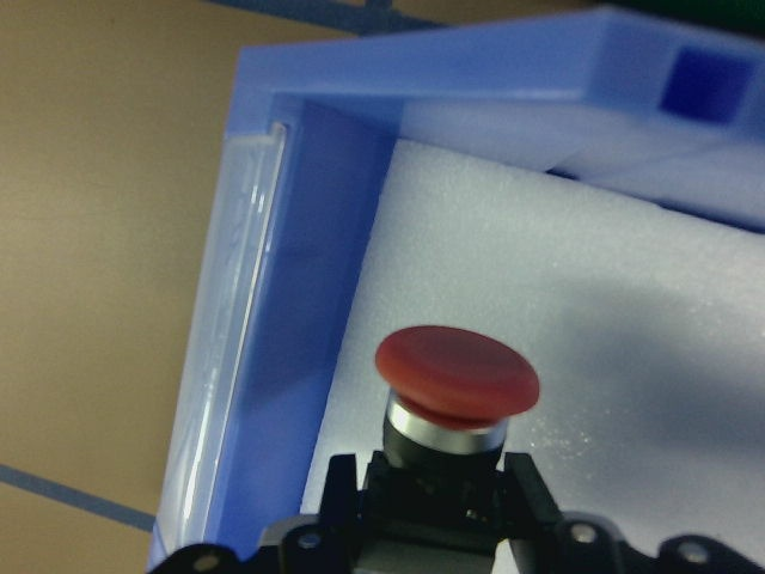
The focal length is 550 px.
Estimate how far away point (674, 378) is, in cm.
19.3
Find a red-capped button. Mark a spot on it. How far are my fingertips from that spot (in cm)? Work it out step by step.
Where the fingertips would meet: pixel (428, 488), depth ≈ 16.0 cm
Red-capped button: pixel (458, 377), depth ≈ 13.5 cm
Forward = object depth − fingertip depth = 13.5 − 16.0 = -2.5 cm
Right of the fingertips ≈ 0.5 cm
Down from the fingertips ≈ -3.6 cm
Distance = √(forward² + right² + down²) = √((-2.5)² + 0.5² + (-3.6)²) = 4.4 cm
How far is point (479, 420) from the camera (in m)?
0.137
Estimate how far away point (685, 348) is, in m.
0.191
